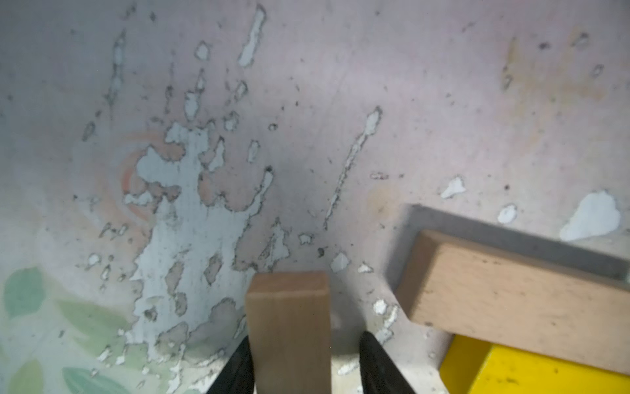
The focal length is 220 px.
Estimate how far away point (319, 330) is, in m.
0.075
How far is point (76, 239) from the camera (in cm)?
8.2
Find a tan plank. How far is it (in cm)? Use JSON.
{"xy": [287, 307], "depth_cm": 7.4}
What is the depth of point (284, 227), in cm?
8.1
